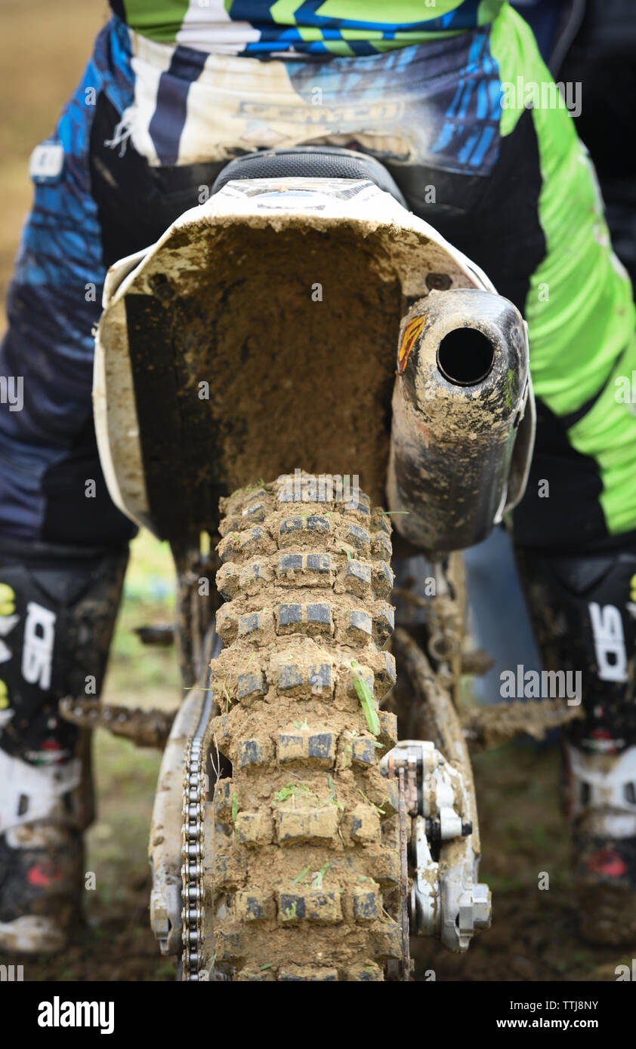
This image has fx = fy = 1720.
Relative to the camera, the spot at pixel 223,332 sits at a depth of 4.4 feet.
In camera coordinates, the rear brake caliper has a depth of 4.1 feet.
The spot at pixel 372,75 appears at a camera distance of 4.8 feet.
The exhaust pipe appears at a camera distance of 3.9 feet.
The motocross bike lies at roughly 4.0 feet from the camera.
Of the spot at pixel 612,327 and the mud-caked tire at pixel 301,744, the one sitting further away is the spot at pixel 612,327.
